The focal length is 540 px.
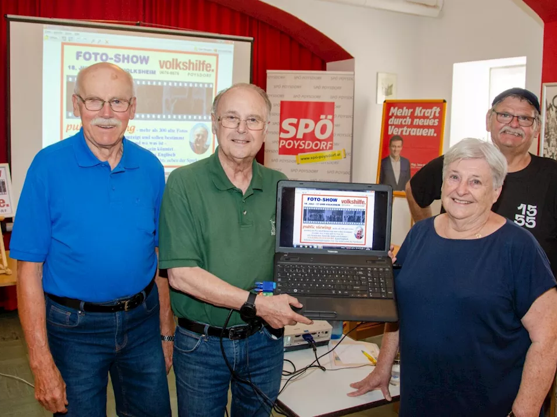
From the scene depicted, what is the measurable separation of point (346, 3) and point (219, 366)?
4988mm

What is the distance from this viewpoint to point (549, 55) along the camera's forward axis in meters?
4.46

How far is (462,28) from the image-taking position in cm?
582

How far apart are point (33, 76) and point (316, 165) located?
2816mm

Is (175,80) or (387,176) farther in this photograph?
(387,176)

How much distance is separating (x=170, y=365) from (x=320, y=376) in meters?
0.59

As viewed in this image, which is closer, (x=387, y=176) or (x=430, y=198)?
(x=430, y=198)

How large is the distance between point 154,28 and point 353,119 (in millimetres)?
2453

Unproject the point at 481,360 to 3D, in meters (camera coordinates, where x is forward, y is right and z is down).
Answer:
(1.47, 0.56, 0.42)

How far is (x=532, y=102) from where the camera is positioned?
2.09 m

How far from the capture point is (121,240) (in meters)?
1.74

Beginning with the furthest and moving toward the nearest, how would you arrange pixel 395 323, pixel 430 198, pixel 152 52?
pixel 152 52
pixel 430 198
pixel 395 323

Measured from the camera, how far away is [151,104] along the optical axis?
15.3ft

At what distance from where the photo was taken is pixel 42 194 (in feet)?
5.50

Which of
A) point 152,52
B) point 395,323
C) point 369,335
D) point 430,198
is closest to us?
point 395,323

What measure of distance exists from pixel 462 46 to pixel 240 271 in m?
5.13

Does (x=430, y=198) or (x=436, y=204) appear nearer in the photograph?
(x=430, y=198)

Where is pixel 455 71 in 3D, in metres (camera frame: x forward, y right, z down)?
(5.94, 1.98, -1.53)

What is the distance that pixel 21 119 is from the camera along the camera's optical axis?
4.32 metres

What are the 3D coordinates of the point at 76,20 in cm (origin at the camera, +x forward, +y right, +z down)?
(435, -161, -150)

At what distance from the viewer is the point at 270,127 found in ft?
18.8

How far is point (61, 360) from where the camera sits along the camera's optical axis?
5.74 feet

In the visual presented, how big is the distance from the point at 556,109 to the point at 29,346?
14.1 feet
